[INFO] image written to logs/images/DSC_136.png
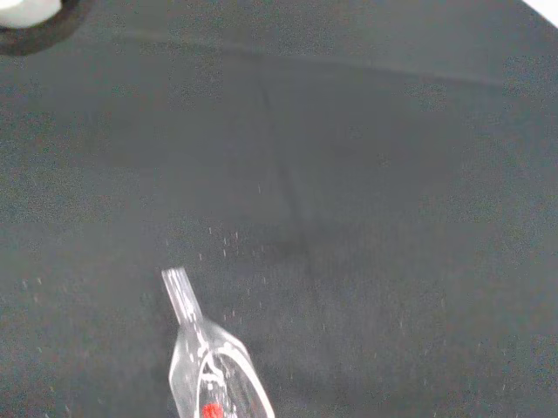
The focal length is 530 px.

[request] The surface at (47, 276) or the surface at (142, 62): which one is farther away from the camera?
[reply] The surface at (142, 62).
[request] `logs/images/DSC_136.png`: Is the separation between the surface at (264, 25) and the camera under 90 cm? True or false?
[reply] True.
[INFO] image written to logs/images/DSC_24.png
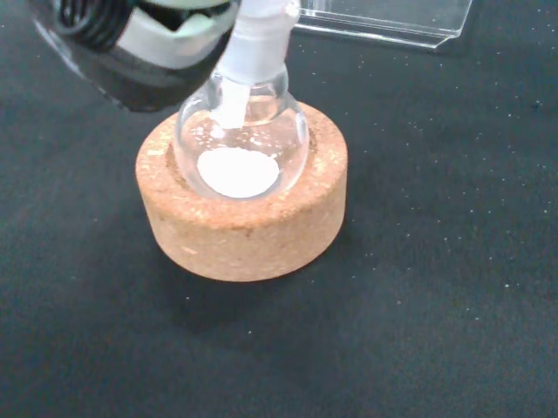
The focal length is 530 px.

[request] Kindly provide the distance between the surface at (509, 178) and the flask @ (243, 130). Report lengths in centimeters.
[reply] 12.0 cm.
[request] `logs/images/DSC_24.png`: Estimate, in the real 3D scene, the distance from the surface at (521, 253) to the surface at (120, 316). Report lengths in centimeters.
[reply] 14.7 cm.
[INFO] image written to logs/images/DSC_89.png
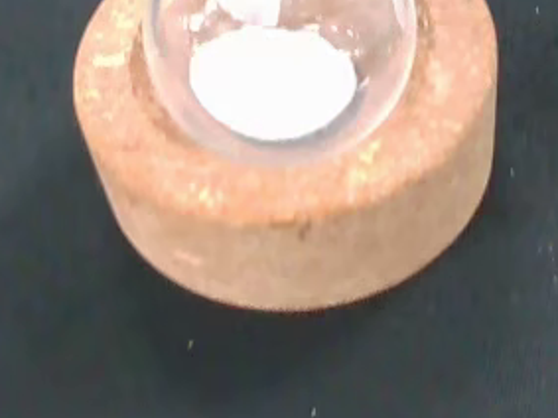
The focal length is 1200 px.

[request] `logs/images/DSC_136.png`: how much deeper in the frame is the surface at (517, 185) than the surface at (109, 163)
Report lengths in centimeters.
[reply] 9.5 cm.
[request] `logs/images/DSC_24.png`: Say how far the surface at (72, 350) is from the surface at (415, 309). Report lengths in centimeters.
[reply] 11.5 cm.
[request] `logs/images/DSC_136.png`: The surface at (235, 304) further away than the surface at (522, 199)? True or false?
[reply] False.
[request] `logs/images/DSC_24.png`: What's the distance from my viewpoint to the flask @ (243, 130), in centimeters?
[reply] 18.5 cm.
